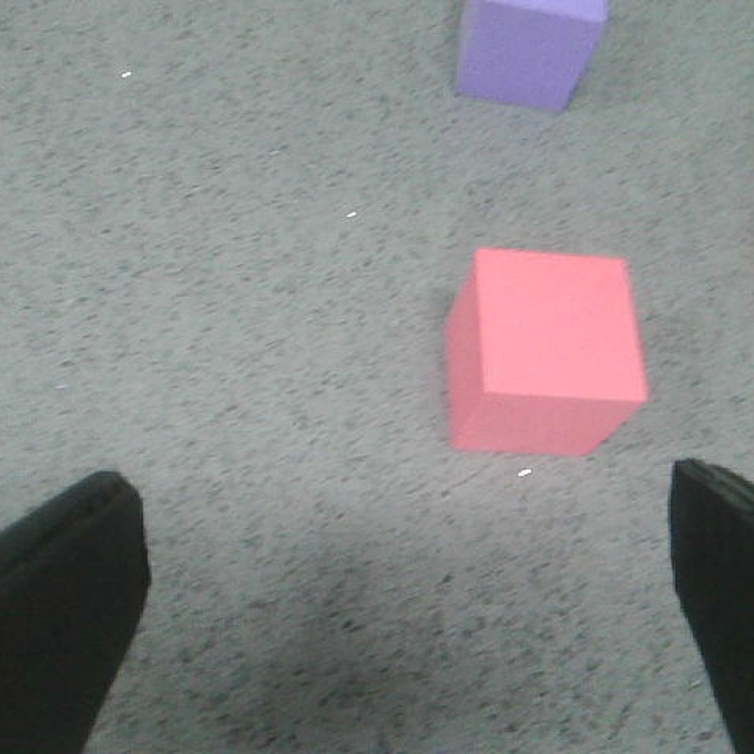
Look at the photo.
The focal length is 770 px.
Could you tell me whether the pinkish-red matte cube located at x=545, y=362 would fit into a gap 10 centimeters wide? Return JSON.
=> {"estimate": true}
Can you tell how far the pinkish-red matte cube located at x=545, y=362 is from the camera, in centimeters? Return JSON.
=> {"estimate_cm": 27.5}
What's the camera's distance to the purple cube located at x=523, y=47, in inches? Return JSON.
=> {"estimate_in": 15.1}
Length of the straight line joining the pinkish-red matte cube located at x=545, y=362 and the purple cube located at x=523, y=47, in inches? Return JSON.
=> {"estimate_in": 7.4}
